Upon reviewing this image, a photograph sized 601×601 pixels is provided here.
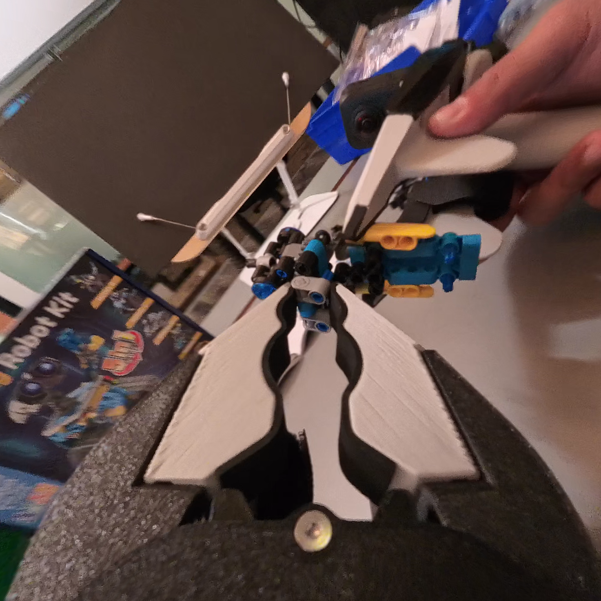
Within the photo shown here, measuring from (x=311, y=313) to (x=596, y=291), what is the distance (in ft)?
0.54

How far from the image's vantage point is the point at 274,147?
49.7cm

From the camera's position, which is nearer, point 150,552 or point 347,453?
point 150,552

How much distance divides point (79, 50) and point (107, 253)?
350.7cm

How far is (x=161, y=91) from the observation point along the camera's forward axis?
0.50 metres

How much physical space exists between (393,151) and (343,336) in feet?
0.30

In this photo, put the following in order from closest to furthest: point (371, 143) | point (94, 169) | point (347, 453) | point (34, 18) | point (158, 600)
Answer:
point (158, 600) < point (347, 453) < point (371, 143) < point (94, 169) < point (34, 18)

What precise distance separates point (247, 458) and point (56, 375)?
1.487 ft

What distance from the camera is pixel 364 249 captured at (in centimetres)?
14.8

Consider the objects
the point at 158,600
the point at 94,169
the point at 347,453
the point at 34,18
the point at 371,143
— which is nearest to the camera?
the point at 158,600

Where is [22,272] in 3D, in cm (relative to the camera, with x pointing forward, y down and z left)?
(337.4, -25.7, 267.7)

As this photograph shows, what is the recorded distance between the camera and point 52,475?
0.42 metres

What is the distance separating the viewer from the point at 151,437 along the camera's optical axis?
0.07 m

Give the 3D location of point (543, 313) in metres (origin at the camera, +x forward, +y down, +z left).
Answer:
(0.189, 0.008, -0.146)

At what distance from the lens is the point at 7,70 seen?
3056mm

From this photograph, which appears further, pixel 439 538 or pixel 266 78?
pixel 266 78

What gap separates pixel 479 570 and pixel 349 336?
0.210ft

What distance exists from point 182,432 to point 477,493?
2.37 inches

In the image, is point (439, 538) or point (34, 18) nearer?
point (439, 538)

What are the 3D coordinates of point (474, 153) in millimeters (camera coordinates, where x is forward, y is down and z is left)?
(141, -63, -75)

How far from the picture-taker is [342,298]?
0.12 m

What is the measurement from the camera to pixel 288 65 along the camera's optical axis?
0.52 m

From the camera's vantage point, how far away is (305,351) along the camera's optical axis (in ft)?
1.14
